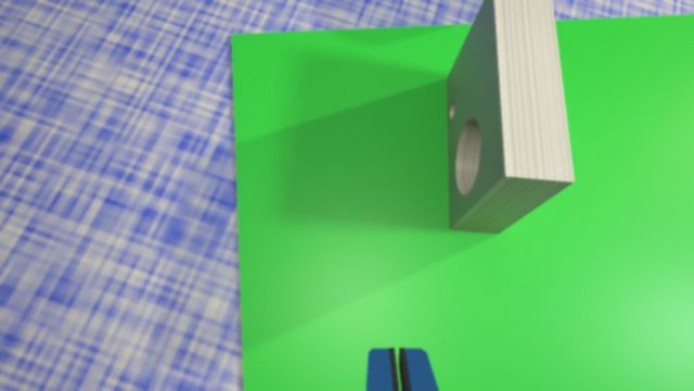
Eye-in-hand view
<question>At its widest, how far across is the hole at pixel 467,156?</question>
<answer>about 1.8 inches</answer>
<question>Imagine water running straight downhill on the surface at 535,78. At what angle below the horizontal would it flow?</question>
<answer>about 0 deg</answer>
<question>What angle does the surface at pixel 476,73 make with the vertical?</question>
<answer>about 0 deg</answer>
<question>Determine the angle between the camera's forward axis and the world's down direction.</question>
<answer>about 21 deg</answer>
